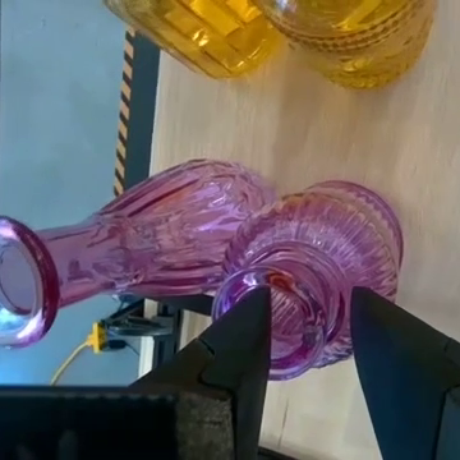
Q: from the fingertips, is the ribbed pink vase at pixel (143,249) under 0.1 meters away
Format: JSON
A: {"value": true}
